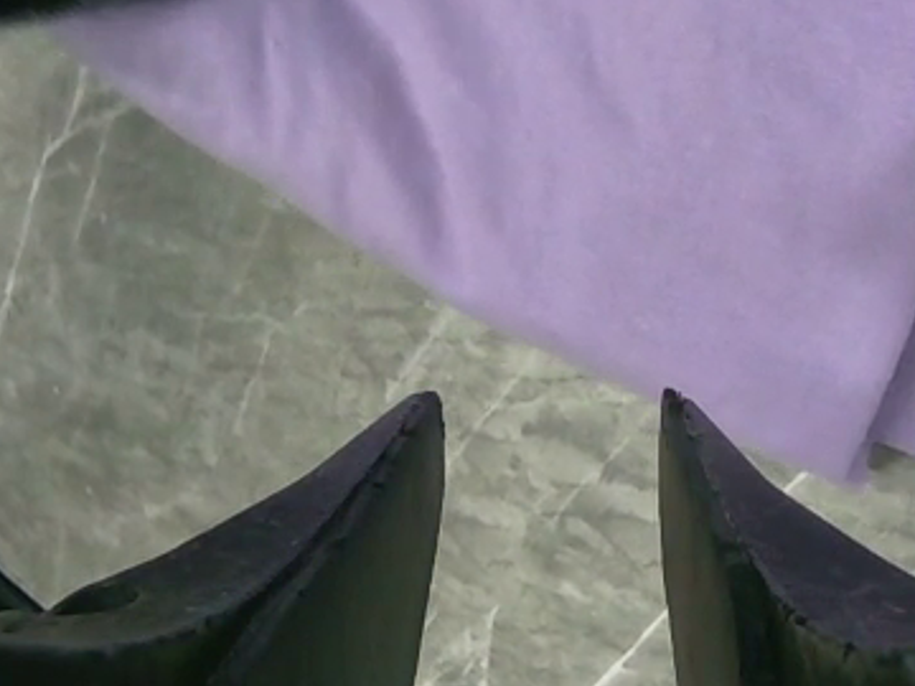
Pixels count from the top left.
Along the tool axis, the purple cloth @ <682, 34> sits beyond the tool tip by 10.6 centimetres.
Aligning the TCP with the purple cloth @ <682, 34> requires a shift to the right.
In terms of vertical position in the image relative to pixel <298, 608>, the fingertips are further up.
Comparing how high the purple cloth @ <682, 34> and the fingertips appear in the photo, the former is higher.
